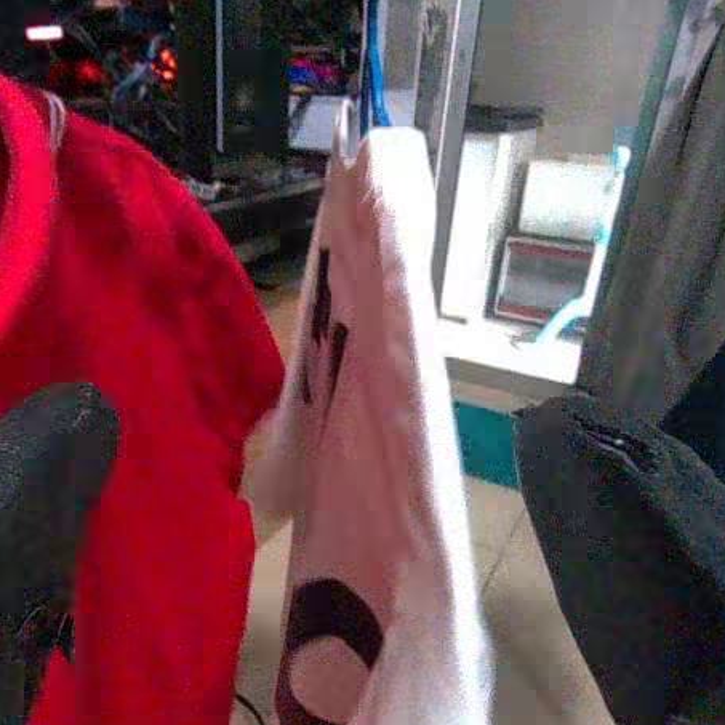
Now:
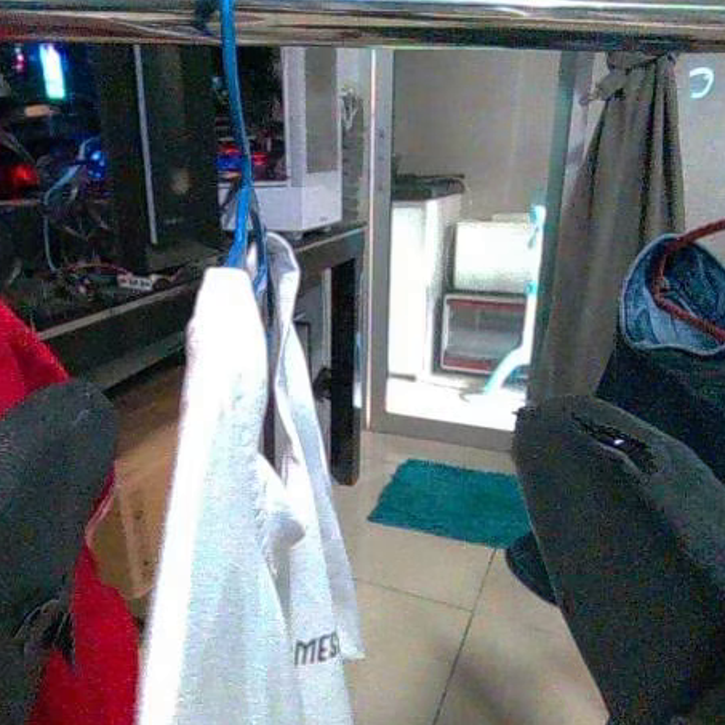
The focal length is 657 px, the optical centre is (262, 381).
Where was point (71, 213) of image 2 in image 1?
[137, 114]
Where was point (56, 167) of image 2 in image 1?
[124, 63]
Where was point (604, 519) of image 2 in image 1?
on the gripper
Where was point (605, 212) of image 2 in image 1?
[699, 154]
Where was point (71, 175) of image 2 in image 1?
[139, 73]
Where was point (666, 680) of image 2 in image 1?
on the gripper
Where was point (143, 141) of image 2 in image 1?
[216, 41]
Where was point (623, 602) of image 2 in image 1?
on the gripper
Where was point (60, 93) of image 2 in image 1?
out of view
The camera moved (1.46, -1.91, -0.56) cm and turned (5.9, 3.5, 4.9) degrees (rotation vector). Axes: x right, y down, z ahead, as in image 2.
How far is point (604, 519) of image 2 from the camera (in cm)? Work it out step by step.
In image 1: it moves with the camera, so can't triangulate
Depth ≈ 7.9 cm
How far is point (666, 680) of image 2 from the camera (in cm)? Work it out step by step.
In image 1: it moves with the camera, so can't triangulate
Depth ≈ 6.8 cm
